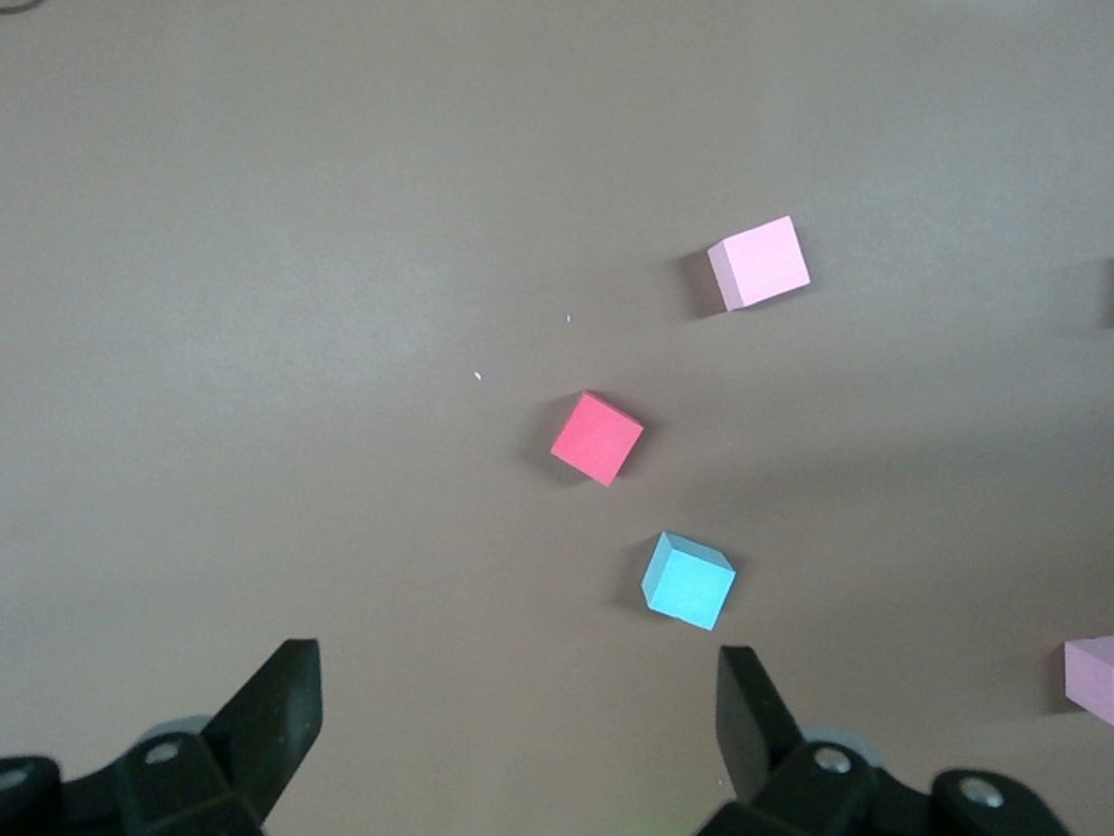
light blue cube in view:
yes
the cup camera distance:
not visible
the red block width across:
65 millimetres
